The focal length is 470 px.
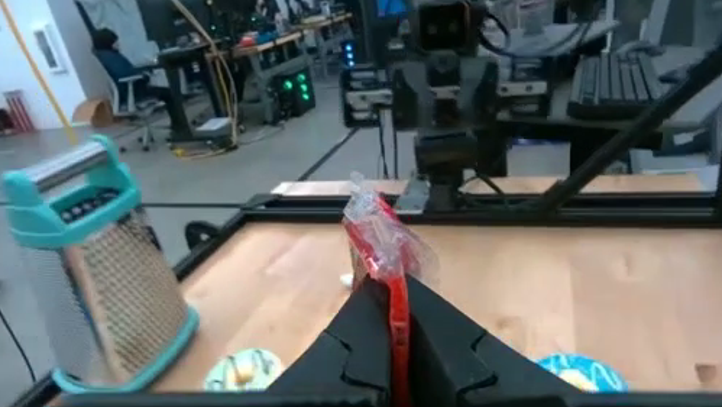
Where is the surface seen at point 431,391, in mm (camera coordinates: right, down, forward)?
(11, 29, 71)

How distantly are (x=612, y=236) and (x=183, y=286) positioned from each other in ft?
1.98

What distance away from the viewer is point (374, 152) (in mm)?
3648

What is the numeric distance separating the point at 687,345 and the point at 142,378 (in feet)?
1.78

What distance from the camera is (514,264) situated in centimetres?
60.8

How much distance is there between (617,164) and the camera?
30.06 inches

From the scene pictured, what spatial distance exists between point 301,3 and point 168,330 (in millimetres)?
5668

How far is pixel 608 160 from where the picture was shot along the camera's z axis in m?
0.61

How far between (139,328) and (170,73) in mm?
4578

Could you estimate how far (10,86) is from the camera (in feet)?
17.46

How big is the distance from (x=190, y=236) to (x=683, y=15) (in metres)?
1.43

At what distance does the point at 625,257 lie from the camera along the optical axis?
1.918ft

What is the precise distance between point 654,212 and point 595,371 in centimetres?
33.8

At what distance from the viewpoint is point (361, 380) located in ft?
0.20

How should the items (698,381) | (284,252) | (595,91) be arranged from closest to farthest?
(698,381) → (284,252) → (595,91)

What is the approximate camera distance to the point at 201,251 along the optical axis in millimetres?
750

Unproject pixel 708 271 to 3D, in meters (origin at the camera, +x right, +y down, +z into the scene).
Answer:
(0.390, 0.077, 0.537)

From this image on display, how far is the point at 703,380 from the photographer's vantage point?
0.41 meters

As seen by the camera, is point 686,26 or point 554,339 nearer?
point 554,339

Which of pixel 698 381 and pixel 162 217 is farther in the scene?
pixel 162 217

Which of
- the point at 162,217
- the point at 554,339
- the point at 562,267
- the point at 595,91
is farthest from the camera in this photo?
the point at 162,217

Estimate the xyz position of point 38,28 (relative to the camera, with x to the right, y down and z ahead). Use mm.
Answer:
(-3751, -2034, 5260)
